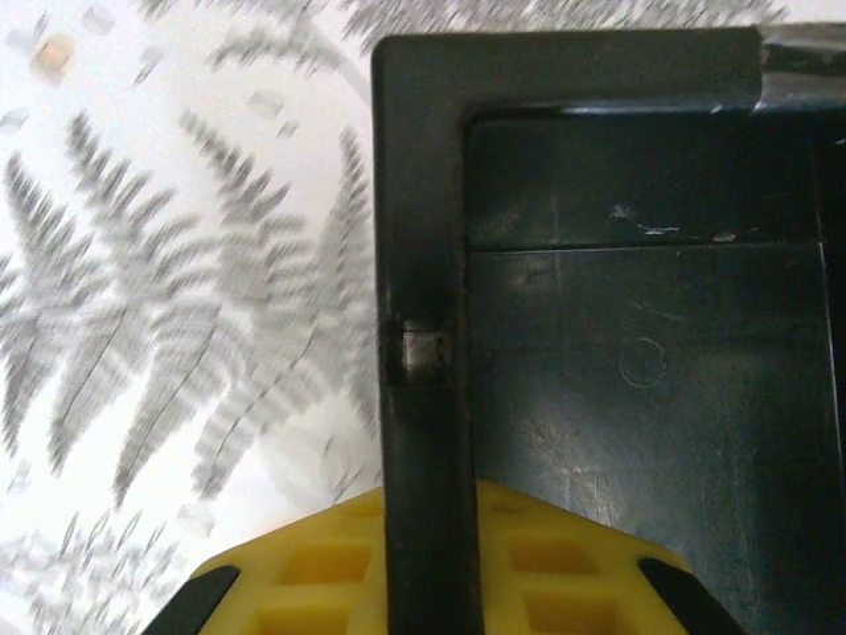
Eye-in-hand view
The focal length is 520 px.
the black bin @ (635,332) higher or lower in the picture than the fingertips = higher
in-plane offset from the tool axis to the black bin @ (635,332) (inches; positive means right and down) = 2, 0
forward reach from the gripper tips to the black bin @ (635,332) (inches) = 2
